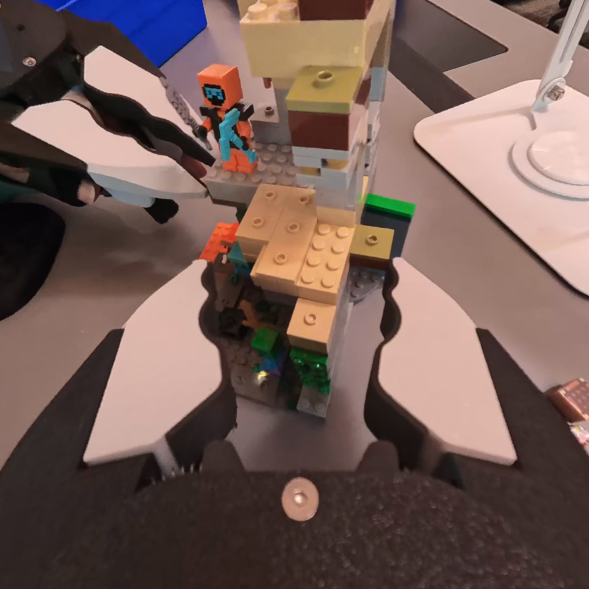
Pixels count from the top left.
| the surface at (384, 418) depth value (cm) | 7 |
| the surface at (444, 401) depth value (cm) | 7 |
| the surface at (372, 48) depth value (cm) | 8 |
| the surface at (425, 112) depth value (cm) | 31 |
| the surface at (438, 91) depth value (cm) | 32 |
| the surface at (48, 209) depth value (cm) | 29 |
